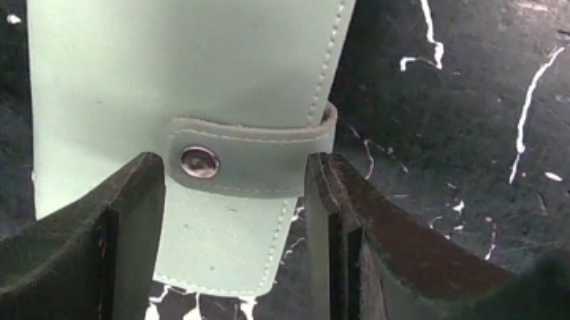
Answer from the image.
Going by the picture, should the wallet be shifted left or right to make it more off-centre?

Left.

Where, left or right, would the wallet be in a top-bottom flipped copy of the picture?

Left.

